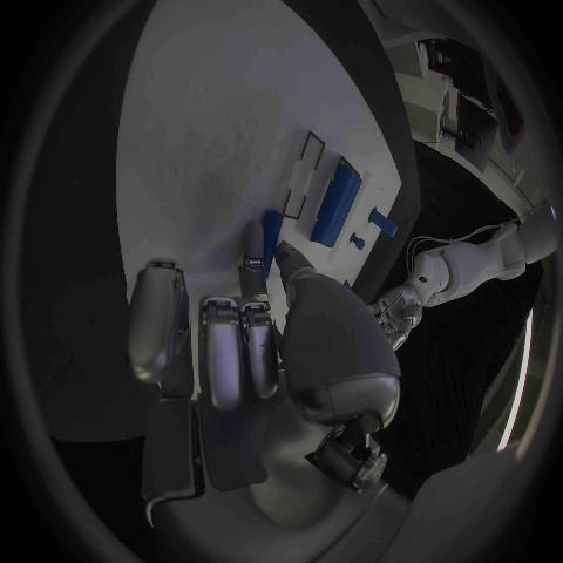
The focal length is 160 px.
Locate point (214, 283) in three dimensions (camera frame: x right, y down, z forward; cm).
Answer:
(-5.5, 0.2, 12.8)

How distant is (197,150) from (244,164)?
1.26 inches

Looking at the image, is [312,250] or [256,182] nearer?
[256,182]

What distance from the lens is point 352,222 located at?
19.4 cm

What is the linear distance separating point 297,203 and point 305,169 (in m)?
0.023

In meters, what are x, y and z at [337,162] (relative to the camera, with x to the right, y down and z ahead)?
(0.051, -0.082, 0.116)

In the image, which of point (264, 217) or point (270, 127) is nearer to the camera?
point (270, 127)

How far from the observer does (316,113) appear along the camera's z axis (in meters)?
0.096

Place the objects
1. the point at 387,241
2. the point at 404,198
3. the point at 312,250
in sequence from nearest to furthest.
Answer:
the point at 312,250
the point at 404,198
the point at 387,241

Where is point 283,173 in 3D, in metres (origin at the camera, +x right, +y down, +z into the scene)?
(0.004, -0.068, 0.113)

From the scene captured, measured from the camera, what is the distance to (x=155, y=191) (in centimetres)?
7.1

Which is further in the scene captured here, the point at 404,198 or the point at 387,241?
the point at 387,241

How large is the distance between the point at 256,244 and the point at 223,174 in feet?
0.154

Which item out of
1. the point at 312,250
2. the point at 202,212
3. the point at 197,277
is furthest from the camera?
the point at 312,250

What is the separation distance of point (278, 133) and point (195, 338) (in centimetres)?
16.4

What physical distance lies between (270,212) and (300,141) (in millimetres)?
53

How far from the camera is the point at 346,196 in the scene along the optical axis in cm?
12.1

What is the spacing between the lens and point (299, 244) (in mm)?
167

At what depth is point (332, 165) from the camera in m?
0.115

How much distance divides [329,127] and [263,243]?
101mm

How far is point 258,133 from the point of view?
0.087 meters

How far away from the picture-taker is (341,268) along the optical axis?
25.2 centimetres

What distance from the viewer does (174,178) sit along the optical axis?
0.242 ft
